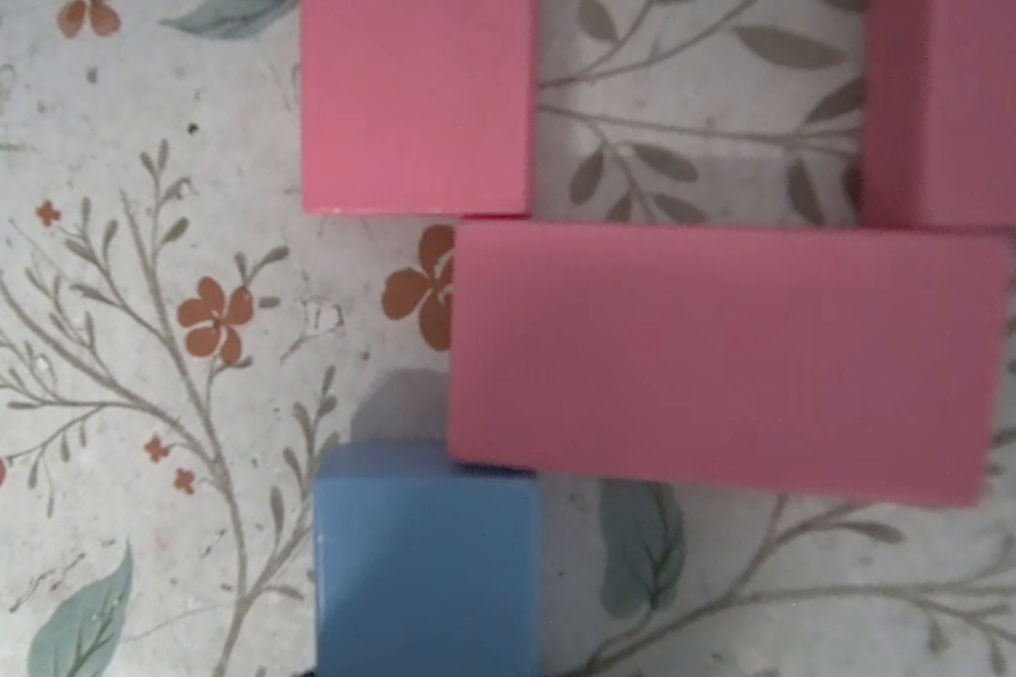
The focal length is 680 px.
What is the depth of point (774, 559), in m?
0.09
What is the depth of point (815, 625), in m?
0.09
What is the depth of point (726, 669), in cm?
9.7
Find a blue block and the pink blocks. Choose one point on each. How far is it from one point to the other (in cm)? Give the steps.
Blue block: pixel (428, 562), depth ≈ 8.7 cm
Pink blocks: pixel (726, 359), depth ≈ 7.8 cm
Offset in the image plane ≈ 4.2 cm
Depth offset = 8.7 − 7.8 = 0.9 cm
Distance = √(offset in the image plane² + depth offset²) = √(4.2² + 0.9²) = 4.3 cm
